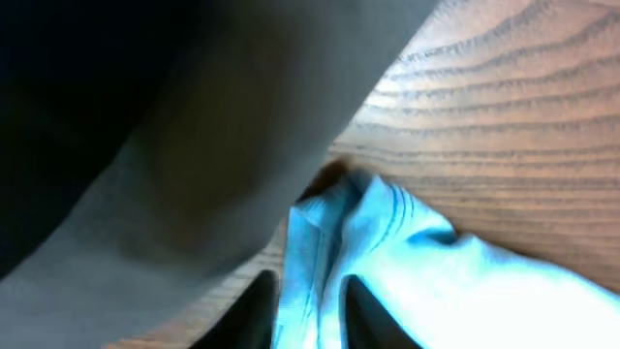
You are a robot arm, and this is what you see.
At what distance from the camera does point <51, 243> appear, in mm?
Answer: It's roughly 74 millimetres from the lens.
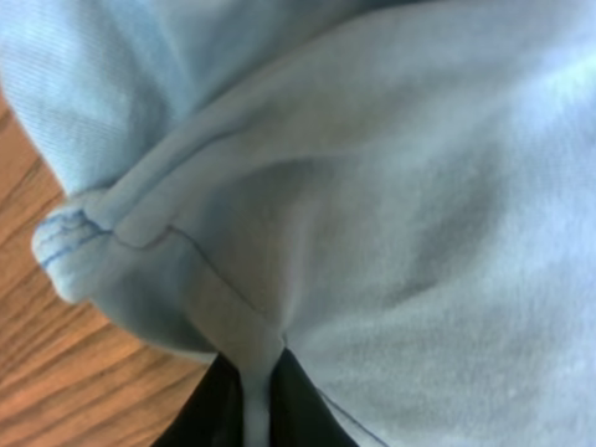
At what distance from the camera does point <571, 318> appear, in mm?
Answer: It's roughly 109 millimetres from the lens.
